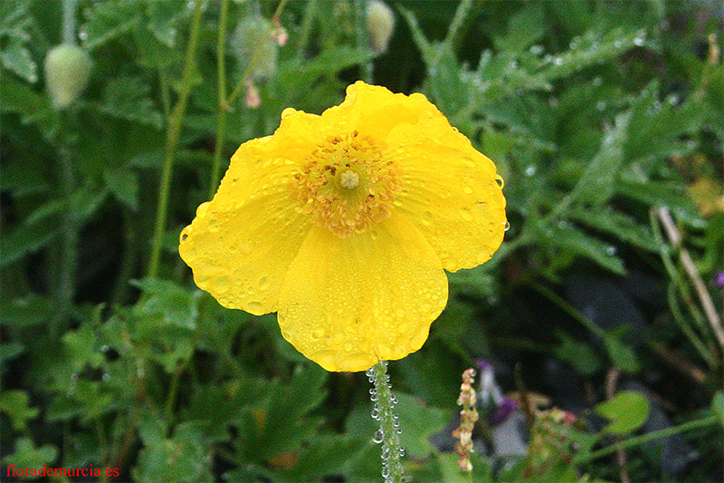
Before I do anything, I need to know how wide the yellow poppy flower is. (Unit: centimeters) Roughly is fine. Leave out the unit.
6
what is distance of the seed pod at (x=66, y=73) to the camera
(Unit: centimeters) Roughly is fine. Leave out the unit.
26
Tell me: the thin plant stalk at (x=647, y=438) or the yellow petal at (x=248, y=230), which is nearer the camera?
yellow petal
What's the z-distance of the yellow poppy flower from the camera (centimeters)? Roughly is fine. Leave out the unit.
20
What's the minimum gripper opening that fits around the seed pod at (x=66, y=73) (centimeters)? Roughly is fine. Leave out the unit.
1
